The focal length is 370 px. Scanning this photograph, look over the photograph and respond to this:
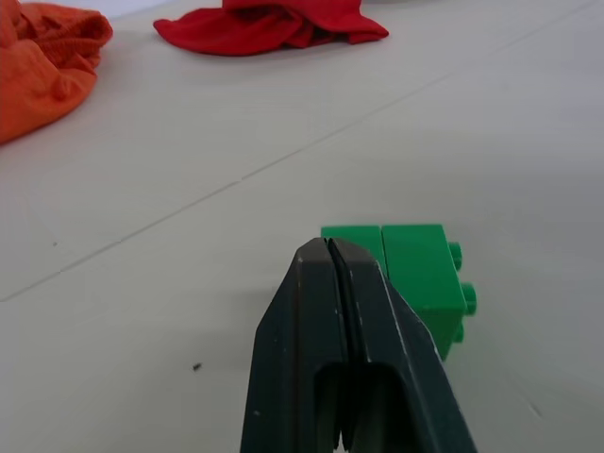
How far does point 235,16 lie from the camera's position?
343 mm

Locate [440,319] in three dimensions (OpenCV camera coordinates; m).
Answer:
(0.040, 0.027, 0.108)

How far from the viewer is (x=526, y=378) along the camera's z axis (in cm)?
10.8

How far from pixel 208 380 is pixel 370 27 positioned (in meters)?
0.301

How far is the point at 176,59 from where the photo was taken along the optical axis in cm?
35.1

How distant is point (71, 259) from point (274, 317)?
0.474 ft

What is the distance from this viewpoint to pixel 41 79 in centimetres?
24.8

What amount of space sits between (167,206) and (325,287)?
14.3 centimetres

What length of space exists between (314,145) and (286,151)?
17 mm

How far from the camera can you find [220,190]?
19.3 cm

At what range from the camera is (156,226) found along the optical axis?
0.584 ft

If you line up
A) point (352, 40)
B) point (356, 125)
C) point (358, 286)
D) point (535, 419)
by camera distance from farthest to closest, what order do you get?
point (352, 40) → point (356, 125) → point (535, 419) → point (358, 286)

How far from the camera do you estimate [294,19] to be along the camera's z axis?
1.023 ft

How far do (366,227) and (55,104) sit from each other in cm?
24.8

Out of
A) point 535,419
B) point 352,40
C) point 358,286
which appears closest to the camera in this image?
point 358,286

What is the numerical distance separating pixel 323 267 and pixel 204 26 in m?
0.367

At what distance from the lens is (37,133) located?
0.270 metres

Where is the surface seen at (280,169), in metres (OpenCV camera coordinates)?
(-0.011, -0.031, 0.201)

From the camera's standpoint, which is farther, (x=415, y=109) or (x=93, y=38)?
(x=93, y=38)

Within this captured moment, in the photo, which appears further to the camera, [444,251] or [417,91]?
[417,91]

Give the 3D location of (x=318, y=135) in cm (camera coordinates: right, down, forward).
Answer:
(1.0, -5.5, 22.2)

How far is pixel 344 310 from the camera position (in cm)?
6.4

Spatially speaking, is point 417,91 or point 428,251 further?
point 417,91
